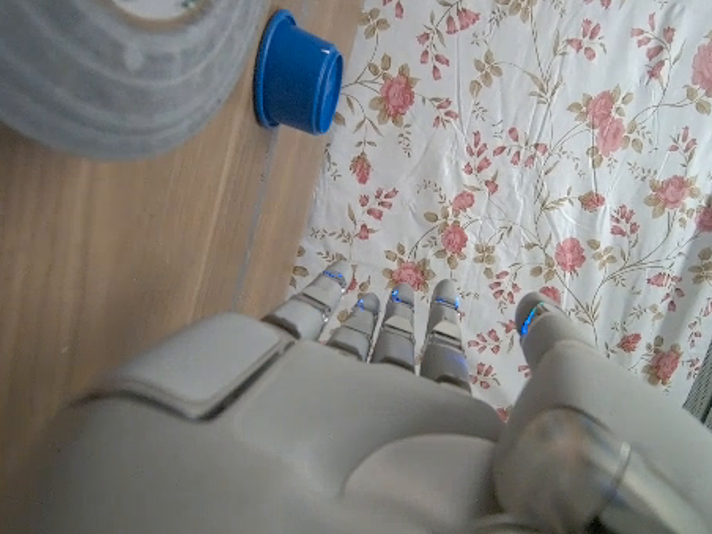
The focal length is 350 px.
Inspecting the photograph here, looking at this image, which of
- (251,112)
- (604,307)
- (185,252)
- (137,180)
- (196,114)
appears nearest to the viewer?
(196,114)

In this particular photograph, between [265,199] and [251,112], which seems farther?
[265,199]

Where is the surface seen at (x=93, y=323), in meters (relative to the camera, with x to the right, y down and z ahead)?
(-0.118, 0.025, 0.183)

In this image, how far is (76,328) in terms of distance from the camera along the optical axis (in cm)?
17.4

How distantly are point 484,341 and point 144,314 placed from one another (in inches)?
22.84

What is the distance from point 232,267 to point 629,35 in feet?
2.33

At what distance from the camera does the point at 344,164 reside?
61.6cm

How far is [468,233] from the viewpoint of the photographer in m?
0.62

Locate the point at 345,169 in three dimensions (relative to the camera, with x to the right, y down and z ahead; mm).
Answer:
(-12, -153, 617)

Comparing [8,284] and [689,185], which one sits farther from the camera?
[689,185]

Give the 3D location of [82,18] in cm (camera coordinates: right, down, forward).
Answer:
(-4.9, -4.2, 7.6)

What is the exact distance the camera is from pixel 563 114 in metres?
0.57

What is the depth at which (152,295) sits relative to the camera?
0.22 m

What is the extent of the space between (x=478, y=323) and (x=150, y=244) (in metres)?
0.57

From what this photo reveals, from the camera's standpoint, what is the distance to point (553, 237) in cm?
61.0

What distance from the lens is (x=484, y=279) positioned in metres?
0.63

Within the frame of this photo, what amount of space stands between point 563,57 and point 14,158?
0.69 m

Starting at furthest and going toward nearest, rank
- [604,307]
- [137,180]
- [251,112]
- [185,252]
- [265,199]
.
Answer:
[604,307] → [265,199] → [251,112] → [185,252] → [137,180]

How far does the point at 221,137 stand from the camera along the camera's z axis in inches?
9.88

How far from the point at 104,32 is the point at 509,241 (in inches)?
24.96

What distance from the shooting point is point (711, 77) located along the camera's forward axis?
0.53 meters

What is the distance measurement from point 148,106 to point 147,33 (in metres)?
0.01

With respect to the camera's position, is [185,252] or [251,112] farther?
[251,112]
